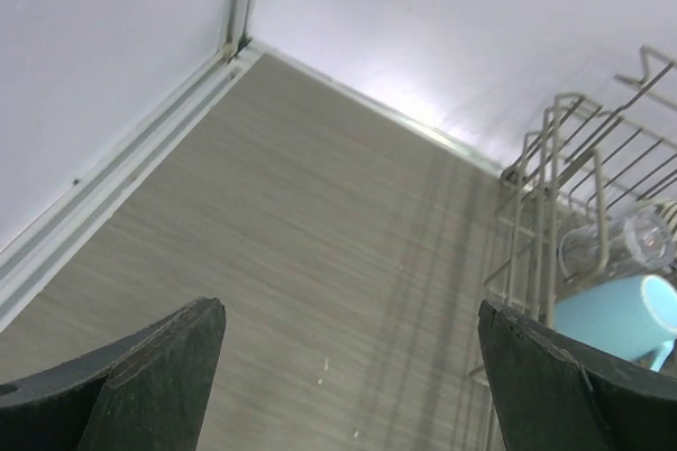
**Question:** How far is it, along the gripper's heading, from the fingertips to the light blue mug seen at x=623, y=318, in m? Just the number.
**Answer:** 0.125

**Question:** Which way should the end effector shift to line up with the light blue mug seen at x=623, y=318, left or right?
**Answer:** right

